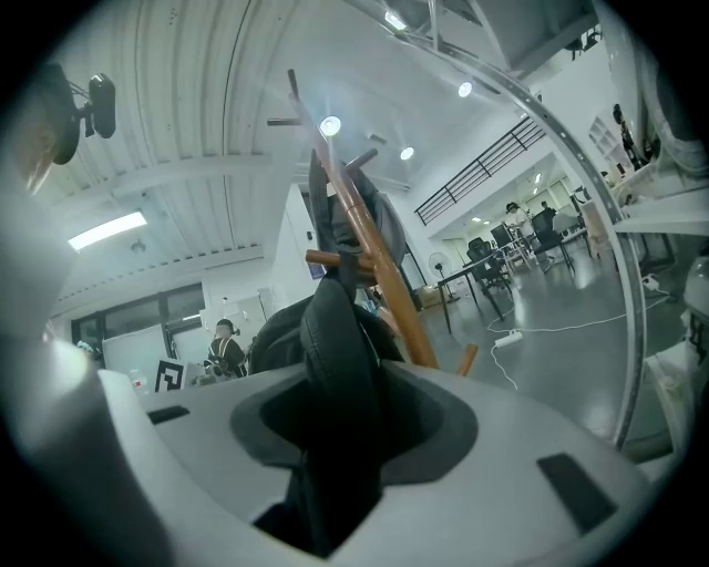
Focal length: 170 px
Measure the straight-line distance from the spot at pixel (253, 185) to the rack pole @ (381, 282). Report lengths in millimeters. Best guess: 2248 millimeters.
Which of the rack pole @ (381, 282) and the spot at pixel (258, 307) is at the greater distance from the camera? The more distant is the spot at pixel (258, 307).
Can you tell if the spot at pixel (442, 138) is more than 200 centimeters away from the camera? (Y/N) Y.
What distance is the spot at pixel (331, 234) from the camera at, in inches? The depth is 11.4 inches.
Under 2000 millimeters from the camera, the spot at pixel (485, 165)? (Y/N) N.
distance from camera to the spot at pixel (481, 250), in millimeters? Depth: 2701 millimeters.
